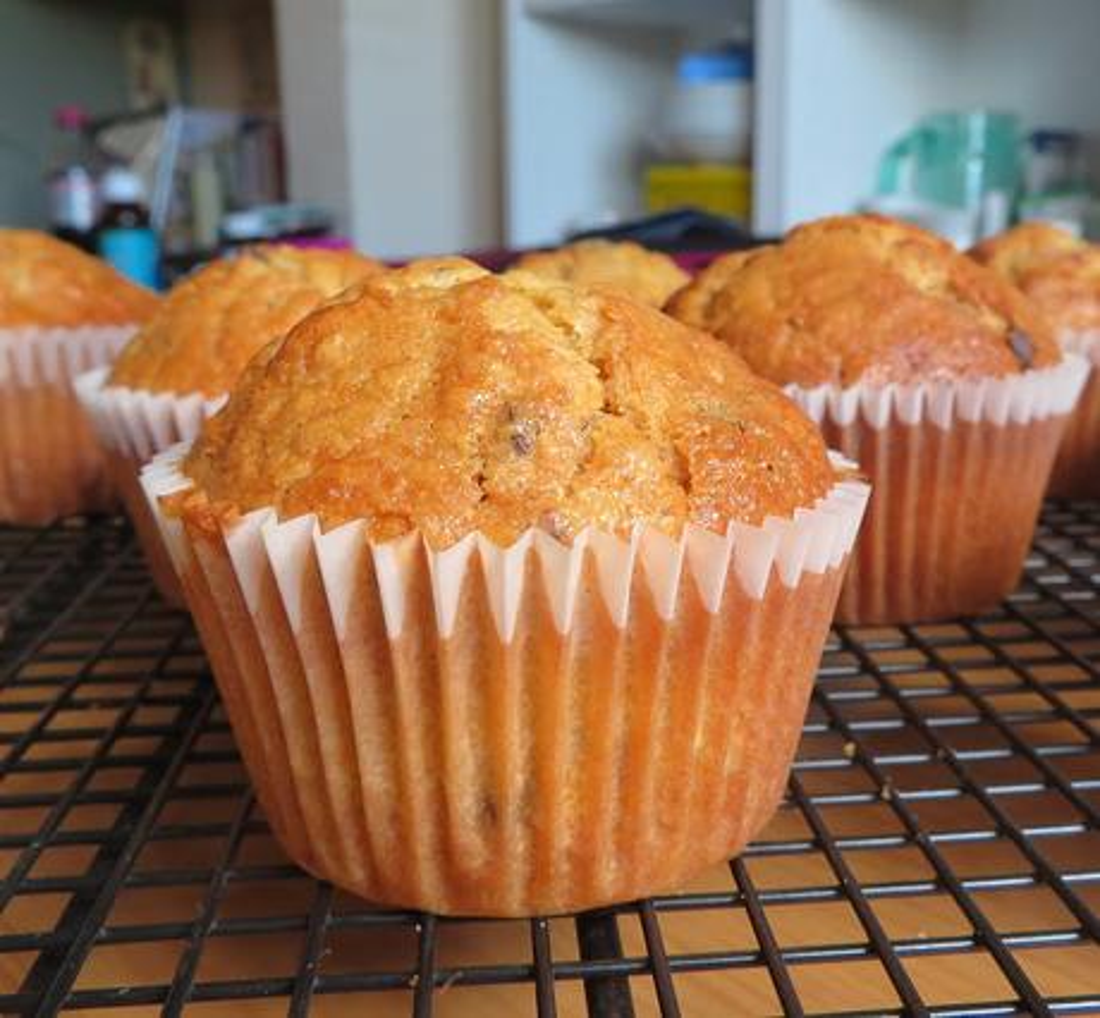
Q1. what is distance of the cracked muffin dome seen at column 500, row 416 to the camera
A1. 18.9 centimeters

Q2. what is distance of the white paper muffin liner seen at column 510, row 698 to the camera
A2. 18.5 centimeters

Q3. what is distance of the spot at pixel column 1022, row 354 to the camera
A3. 26.5 centimeters

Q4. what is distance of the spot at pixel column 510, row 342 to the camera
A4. 19.4 centimeters

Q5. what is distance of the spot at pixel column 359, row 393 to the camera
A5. 19.3 centimeters

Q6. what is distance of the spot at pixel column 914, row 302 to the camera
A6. 26.1 centimeters

